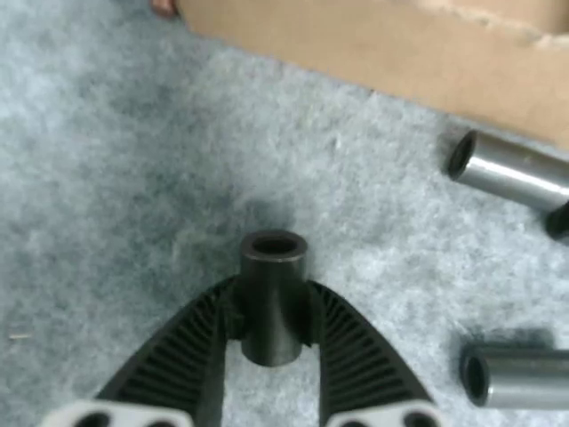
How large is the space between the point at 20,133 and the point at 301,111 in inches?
3.79

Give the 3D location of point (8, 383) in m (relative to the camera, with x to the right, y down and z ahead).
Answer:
(-0.088, 0.052, 0.123)

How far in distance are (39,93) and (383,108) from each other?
12.0 cm

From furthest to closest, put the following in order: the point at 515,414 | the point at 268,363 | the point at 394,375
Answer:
the point at 515,414 > the point at 268,363 > the point at 394,375

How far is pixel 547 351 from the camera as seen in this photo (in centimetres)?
12.6

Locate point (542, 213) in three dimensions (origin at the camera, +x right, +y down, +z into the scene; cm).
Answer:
(8.8, 0.0, 14.2)

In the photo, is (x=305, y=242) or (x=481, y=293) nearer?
(x=305, y=242)

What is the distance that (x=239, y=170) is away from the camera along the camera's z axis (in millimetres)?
139

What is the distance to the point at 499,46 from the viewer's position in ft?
0.355

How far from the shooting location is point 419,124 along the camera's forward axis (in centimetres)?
14.5

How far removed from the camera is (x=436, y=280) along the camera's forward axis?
13.6cm

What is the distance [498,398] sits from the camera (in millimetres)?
117

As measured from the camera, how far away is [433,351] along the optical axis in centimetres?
13.3

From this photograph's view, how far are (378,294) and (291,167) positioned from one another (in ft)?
0.172

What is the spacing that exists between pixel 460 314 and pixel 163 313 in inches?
3.85

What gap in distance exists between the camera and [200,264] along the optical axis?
132mm

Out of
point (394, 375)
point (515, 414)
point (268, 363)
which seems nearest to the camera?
point (394, 375)

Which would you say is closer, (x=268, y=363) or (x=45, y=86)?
(x=268, y=363)

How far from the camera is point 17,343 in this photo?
125 millimetres

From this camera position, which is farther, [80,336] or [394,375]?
[80,336]

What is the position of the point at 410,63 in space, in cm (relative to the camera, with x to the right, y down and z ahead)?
(3.7, -4.8, 12.8)

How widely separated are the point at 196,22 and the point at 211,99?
0.026m

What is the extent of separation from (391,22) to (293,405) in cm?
11.9
